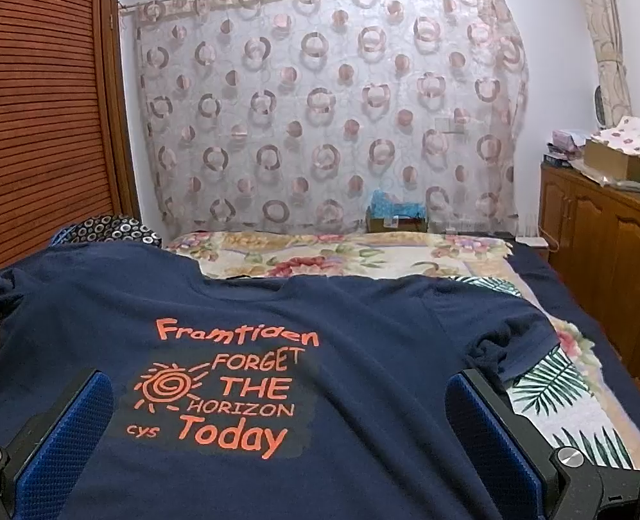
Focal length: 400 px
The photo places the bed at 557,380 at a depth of 1.1 ft.
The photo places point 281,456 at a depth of 0.9 ft.
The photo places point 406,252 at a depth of 4.7 ft.
